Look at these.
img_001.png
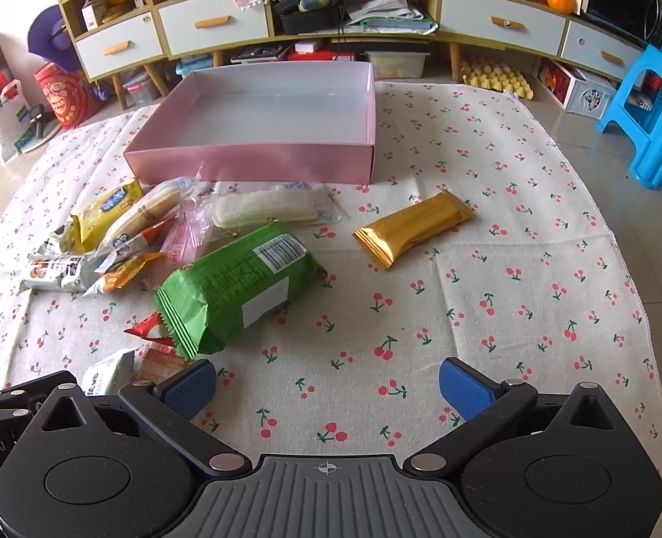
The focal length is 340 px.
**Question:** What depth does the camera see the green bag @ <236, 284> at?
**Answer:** 7.4 in

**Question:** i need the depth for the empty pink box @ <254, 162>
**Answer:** 11.6 in

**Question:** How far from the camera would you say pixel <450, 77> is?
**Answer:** 41.8 in

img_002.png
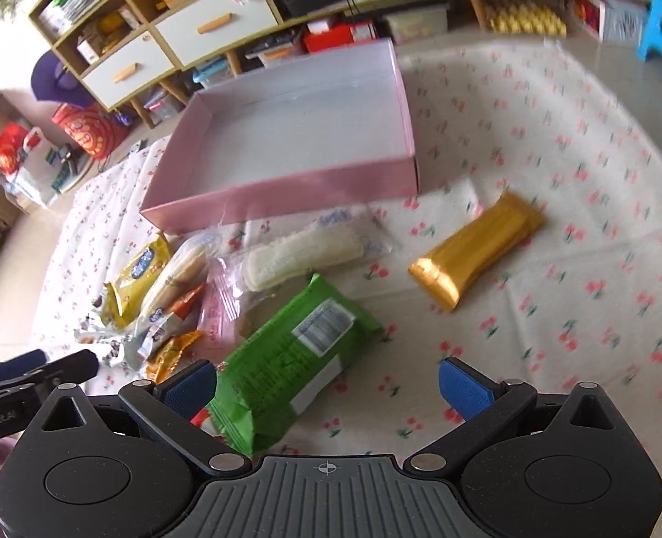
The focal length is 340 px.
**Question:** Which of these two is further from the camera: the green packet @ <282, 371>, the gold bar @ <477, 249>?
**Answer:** the gold bar

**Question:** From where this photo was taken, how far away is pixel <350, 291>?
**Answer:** 9.3 in

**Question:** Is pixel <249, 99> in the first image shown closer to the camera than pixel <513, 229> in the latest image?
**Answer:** nope

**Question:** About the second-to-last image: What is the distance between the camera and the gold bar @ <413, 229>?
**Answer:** 10.2 in

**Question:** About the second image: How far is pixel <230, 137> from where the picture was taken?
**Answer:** 14.4 in

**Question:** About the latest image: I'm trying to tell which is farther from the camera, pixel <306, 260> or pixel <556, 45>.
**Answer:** pixel <556, 45>

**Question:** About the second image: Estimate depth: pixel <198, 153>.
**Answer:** 14.6 in

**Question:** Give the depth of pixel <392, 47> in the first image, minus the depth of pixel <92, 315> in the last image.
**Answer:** 25.8 in

